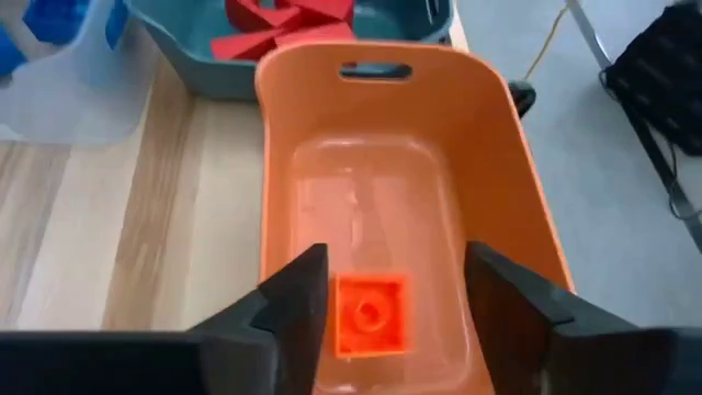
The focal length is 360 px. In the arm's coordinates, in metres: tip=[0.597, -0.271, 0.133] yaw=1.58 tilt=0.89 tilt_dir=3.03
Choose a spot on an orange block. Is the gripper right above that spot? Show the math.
Orange block: at (370, 314)
Going straight down, the gripper lands at: (348, 331)
Error right in the picture: about 0.007 m
Error up in the picture: about 0.002 m
Picture right, in the arm's axes = (cos(yaw), sin(yaw)) = (cos(1.58), sin(1.58)) = (-0.009, 1.000)
Picture up, in the arm's axes = (-sin(yaw), cos(yaw)) = (-1.000, -0.009)
Move = error right * picture right + error up * picture up = 0.007 * (-0.009, 1.000) + 0.002 * (-1.000, -0.009) = (-0.002, 0.007) m
Target = tip + move = (0.597, -0.271) + (-0.002, 0.007) = (0.595, -0.264) m
Distance to move = sqrt((-0.002)^2 + 0.007^2) = 0.007 m
Lined up (within 0.02 m)? 0.007 < 0.02, so yes
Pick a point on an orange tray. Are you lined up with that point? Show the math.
Orange tray: at (499, 187)
Going straight down, the gripper lands at: (348, 331)
Error right in the picture: about 0.081 m
Error up in the picture: about 0.071 m
Picture right, in the arm's axes = (cos(yaw), sin(yaw)) = (cos(1.58), sin(1.58)) = (-0.009, 1.000)
Picture up, in the arm's axes = (-sin(yaw), cos(yaw)) = (-1.000, -0.009)
Move = error right * picture right + error up * picture up = 0.081 * (-0.009, 1.000) + 0.071 * (-1.000, -0.009) = (-0.072, 0.080) m
Target = tip + move = (0.597, -0.271) + (-0.072, 0.080) = (0.525, -0.191) m
Distance to move = sqrt((-0.072)^2 + 0.080^2) = 0.108 m
Lined up (within 0.02 m)? 0.108 >= 0.02, so no
